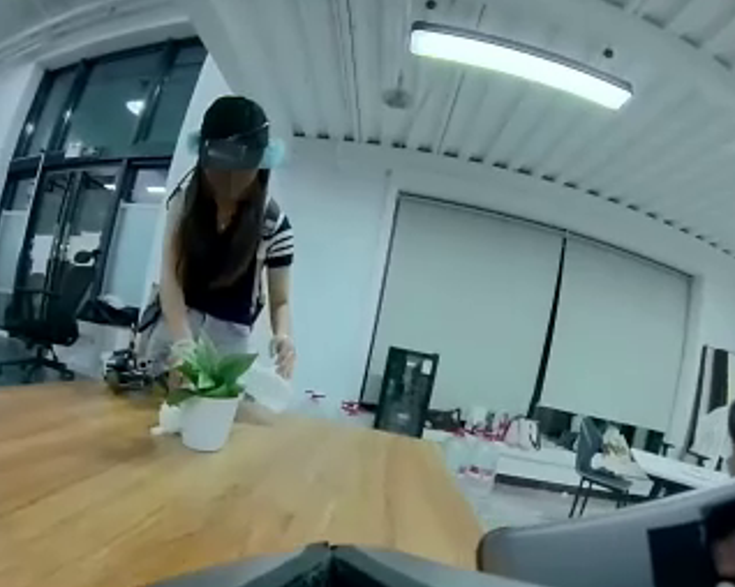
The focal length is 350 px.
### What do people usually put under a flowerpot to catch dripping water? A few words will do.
A saucer or drip tray

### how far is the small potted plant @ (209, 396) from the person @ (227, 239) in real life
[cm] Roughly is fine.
57 centimeters

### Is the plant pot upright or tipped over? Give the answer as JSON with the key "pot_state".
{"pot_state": "upright"}

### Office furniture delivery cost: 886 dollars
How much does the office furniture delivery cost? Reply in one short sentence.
The office furniture delivery costs 886 dollars.

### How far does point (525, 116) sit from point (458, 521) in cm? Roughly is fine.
299 centimeters

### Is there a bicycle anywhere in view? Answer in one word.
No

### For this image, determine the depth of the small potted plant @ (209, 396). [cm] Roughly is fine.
52 centimeters

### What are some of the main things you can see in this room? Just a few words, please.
Woman, potted plant, wooden table, chairs, ceiling light

